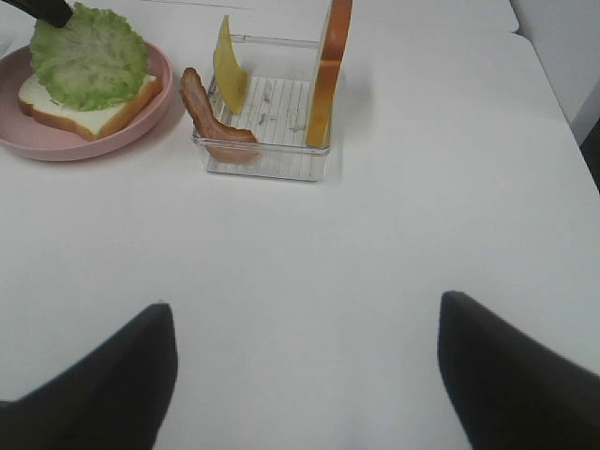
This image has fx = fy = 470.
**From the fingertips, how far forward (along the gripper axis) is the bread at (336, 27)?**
13.5 inches

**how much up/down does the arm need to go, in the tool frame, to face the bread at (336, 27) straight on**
up 2.9 inches

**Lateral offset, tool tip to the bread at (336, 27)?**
right 1.5 inches

